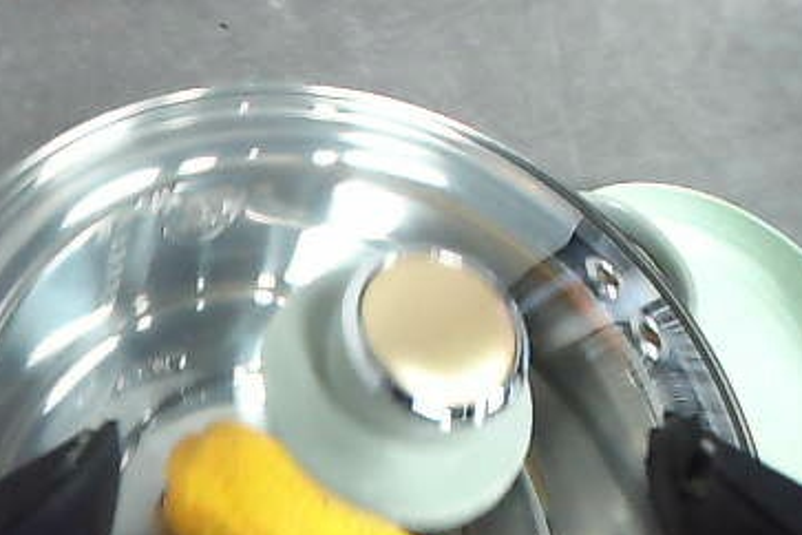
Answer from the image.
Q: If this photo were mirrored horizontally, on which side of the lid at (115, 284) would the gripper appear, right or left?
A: left
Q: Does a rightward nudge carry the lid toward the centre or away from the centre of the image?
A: toward the centre
